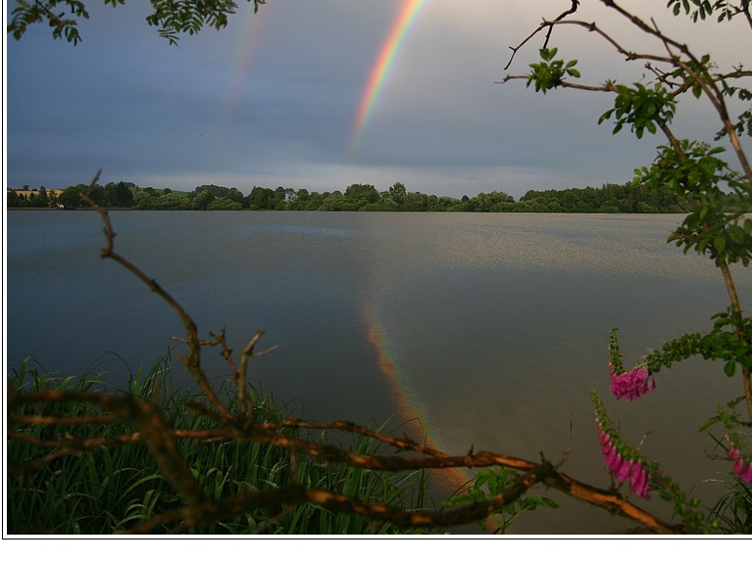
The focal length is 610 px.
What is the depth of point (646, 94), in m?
1.688
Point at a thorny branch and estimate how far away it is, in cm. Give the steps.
Position in the image: (277, 437)
Endpoints: (13, 393), (675, 530)
Size in the image = sqrt((675 - 13)**2 + (530 - 393)**2) = 676 px
Actual size ~ 150.0 cm
Depth = focal length * actual size / size in the image = 610 * 150.0 / 676 = 135.4 cm
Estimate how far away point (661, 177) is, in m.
1.701
